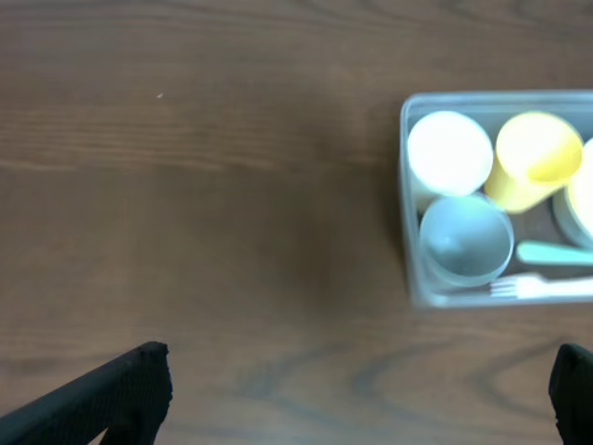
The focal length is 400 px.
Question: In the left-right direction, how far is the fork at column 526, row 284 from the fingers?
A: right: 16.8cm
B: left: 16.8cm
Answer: A: right: 16.8cm

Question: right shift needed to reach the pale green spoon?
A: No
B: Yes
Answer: B: Yes

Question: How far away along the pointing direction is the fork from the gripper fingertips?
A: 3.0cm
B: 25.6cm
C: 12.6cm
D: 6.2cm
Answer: B: 25.6cm

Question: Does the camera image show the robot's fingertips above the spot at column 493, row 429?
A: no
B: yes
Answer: B: yes

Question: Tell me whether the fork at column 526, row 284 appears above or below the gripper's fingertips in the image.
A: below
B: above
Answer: B: above

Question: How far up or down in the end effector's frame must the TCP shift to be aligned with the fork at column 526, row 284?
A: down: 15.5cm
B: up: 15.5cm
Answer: A: down: 15.5cm

